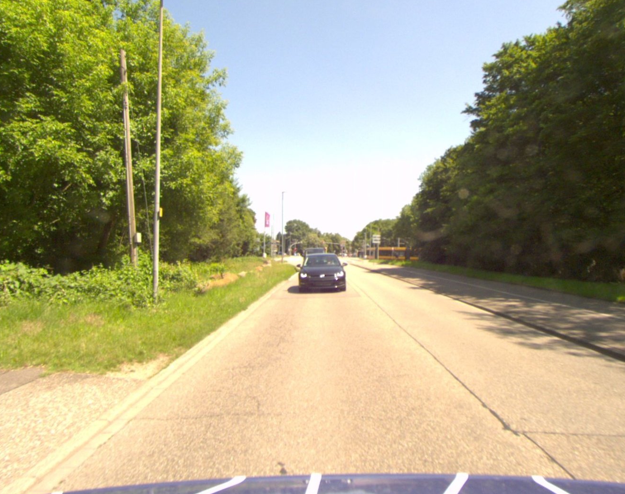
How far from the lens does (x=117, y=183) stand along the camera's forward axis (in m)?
13.4

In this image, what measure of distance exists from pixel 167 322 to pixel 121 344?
199 centimetres

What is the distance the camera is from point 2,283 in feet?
28.0

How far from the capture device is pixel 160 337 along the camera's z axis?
25.3ft

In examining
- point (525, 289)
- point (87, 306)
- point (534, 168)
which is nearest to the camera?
point (87, 306)

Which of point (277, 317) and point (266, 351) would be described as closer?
point (266, 351)

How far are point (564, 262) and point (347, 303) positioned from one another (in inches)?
741

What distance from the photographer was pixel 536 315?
1173cm

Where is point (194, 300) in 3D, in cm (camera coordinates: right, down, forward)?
(-333, 153, 1220)

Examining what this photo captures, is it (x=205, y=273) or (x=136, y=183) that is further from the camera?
(x=205, y=273)

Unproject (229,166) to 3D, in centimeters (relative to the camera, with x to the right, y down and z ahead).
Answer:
(-308, -296, 1600)

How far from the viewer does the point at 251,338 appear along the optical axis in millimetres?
8330

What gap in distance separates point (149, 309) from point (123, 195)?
4213mm

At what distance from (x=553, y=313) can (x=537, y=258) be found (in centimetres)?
1797

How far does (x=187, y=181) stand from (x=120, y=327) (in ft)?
22.7

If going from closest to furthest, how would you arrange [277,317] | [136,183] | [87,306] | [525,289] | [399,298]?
[87,306] → [277,317] → [136,183] → [399,298] → [525,289]

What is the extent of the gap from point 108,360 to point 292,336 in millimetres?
3399

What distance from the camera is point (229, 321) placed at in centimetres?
999

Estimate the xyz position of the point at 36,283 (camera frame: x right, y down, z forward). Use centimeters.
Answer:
(-580, 78, 910)

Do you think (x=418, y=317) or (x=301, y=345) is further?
(x=418, y=317)

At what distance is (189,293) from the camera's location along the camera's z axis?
12302mm

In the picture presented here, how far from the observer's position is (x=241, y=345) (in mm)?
7804

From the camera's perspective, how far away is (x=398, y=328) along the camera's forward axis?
937 cm
